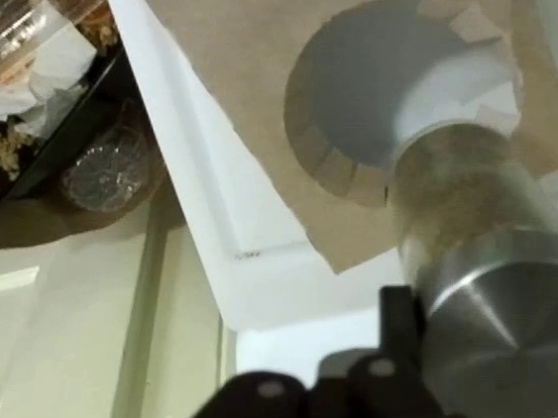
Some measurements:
> What's the camera depth reading for the spot at (187, 0) (inches)? Roughly is fine. Number only.
9
> Distance of the spot at (550, 245) from camera < 10 inches? (yes/no)
Yes.
> Is the spot at (49, 28) nearer to the camera than the small bottle at (523, 336), or the other way round?
small bottle at (523, 336)
